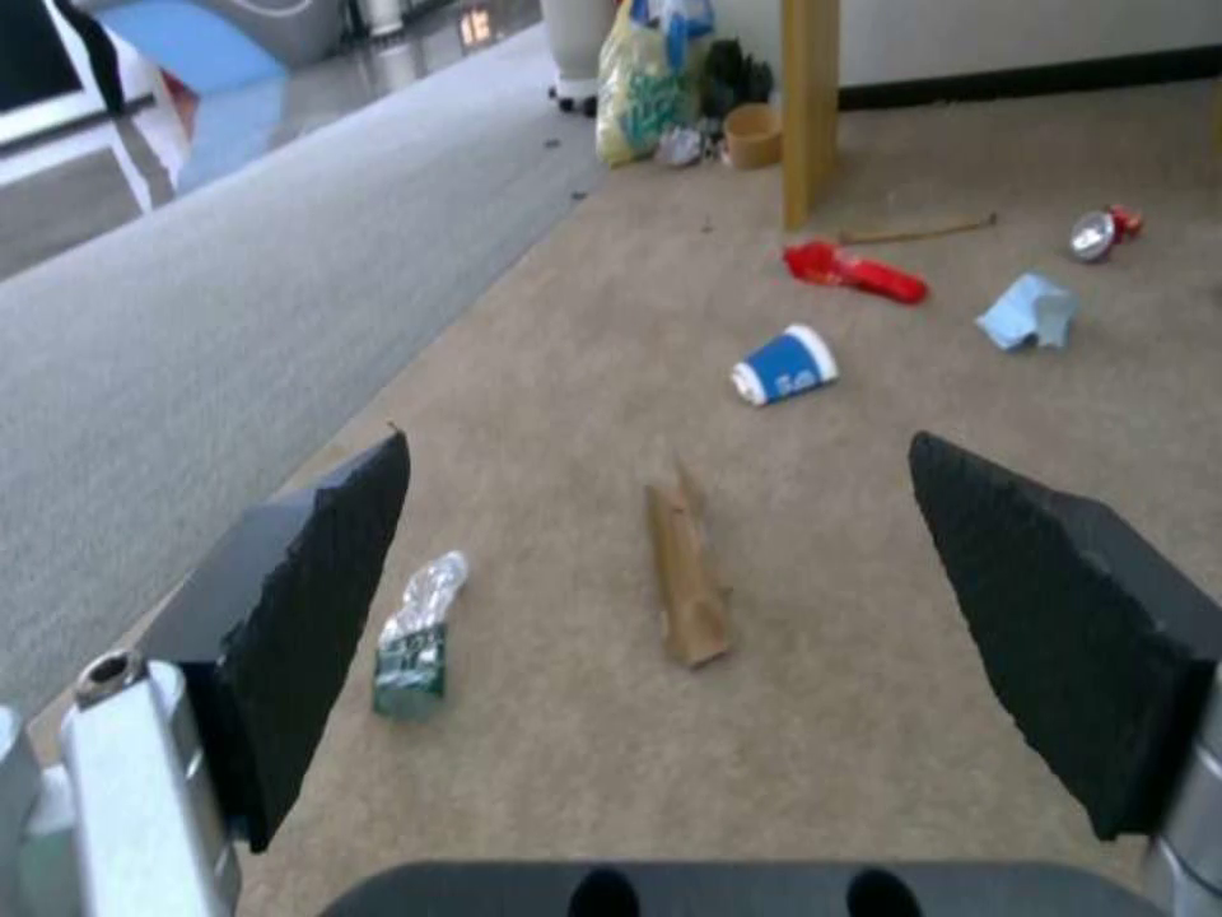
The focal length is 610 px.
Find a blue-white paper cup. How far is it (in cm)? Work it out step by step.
Location: (796, 361)
Edge pixels: (744, 398), (824, 344)
Span in the image = sqrt((824 - 744)**2 + (398 - 344)**2) = 97 px
Real span ~ 12.3 cm
Depth = focal length * real span / span in the image = 610 * 12.3 / 97 = 77.4 cm
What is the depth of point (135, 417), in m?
1.19
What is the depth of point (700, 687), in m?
0.54
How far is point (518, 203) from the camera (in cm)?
163.0
